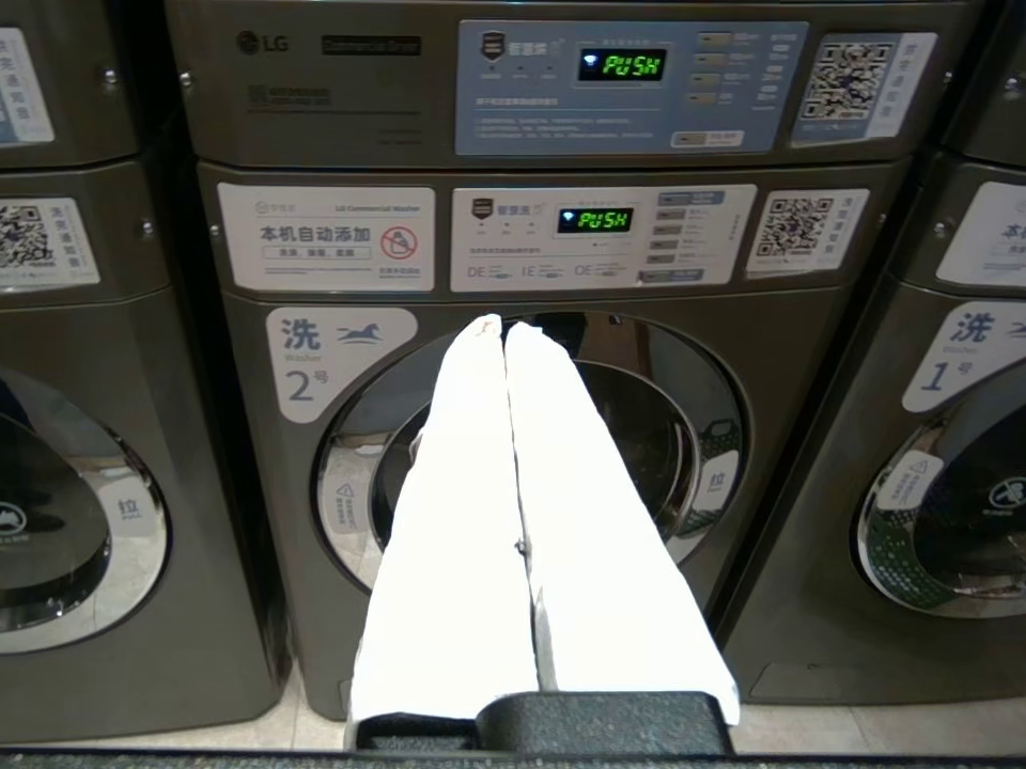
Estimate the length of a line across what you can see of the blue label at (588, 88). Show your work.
Real size ≈ 27.8 cm
Edge pixels: (458, 87), (789, 90)
Size in the image = √((789 - 458)² + (90 - 87)²) = 331 px
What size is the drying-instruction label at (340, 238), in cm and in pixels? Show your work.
Real size ≈ 18.9 cm
Edge pixels: (226, 236), (433, 240)
Size in the image = √((433 - 226)² + (240 - 236)²) = 207 px
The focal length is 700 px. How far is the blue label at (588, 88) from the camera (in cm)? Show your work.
Depth = focal length · real size / size in the image = 700 · 27.8 / 331 = 58.8 cm
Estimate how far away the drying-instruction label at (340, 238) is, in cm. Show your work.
Depth = focal length · real size / size in the image = 700 · 18.9 / 207 = 63.9 cm
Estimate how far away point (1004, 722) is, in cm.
122.7
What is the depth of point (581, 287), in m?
0.683
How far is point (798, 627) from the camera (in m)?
1.090
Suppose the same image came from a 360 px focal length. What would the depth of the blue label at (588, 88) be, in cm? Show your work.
Depth = focal length · real size / size in the image = 360 · 27.8 / 331 = 30.2 cm
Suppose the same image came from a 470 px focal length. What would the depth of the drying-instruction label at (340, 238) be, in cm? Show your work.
Depth = focal length · real size / size in the image = 470 · 18.9 / 207 = 42.9 cm
